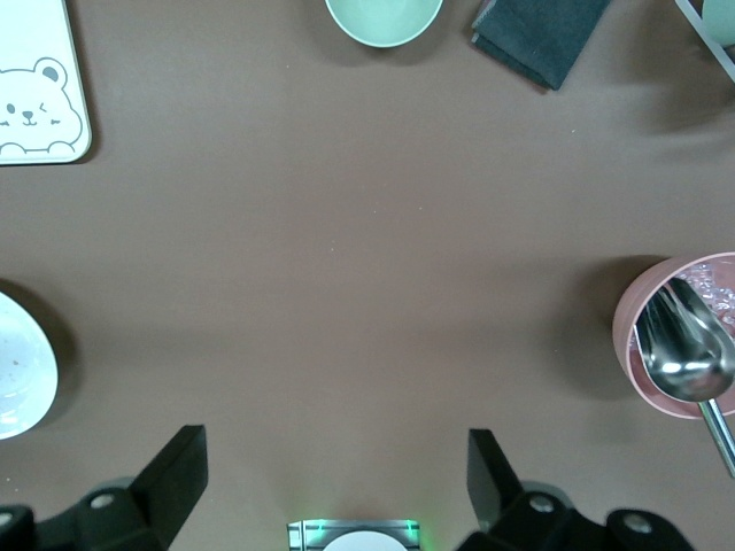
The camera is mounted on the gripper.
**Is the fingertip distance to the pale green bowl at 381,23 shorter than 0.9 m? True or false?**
true

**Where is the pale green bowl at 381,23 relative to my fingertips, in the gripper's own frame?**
right by 0.026 m, up by 0.292 m, forward by 0.340 m

